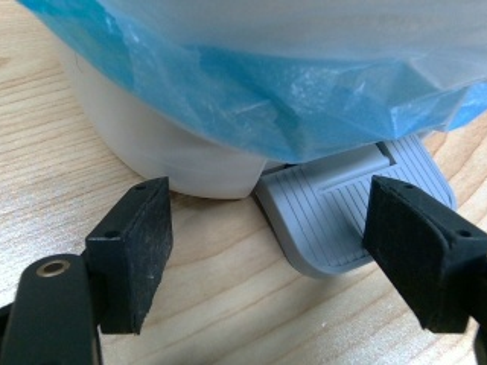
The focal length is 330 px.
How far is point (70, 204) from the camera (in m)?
0.108
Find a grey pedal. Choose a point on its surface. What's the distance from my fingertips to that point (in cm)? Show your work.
Where the fingertips would meet: at (264, 204), depth ≈ 11.4 cm
Grey pedal: at (312, 193), depth ≈ 11.1 cm
Ahead = object depth - fingertip depth = 11.1 - 11.4 = -0.3 cm
Right of the fingertips ≈ 1.6 cm
Down from the fingertips ≈ -0.4 cm
Distance = sqrt(ahead^2 + right^2 + down^2) = sqrt((-0.3)^2 + 1.6^2 + (-0.4)^2) = 1.7 cm
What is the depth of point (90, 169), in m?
0.116
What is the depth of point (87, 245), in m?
0.062
